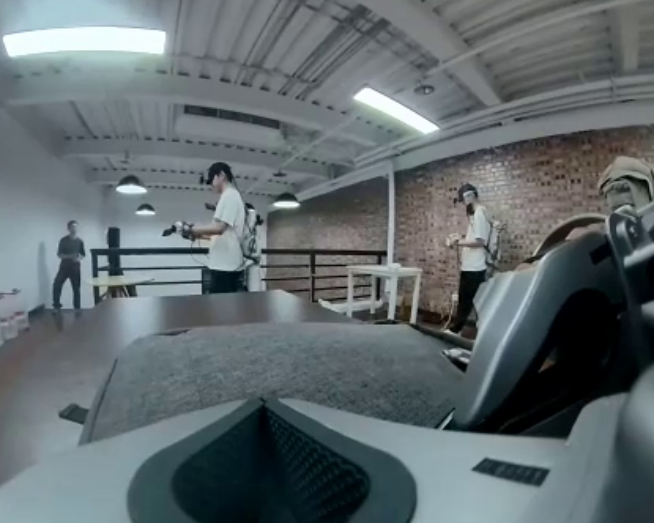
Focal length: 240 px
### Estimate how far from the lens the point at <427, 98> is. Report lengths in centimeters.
about 285.6 cm

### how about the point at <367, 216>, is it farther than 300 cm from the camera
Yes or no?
yes

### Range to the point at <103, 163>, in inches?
about 134.3 in

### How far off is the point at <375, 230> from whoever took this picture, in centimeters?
about 462.9 cm

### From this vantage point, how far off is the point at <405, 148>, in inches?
about 146.7 in

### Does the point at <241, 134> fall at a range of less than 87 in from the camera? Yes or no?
no

